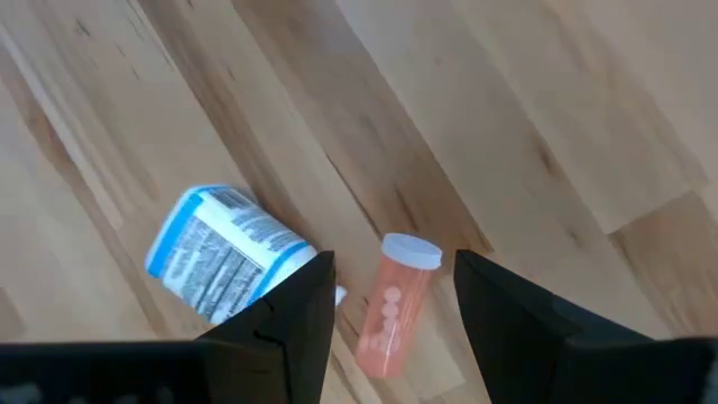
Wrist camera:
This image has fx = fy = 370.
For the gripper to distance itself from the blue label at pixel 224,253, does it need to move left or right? right
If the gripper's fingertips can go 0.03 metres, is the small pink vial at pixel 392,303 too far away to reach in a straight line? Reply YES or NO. YES
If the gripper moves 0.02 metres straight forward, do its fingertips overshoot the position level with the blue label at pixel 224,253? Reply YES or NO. NO
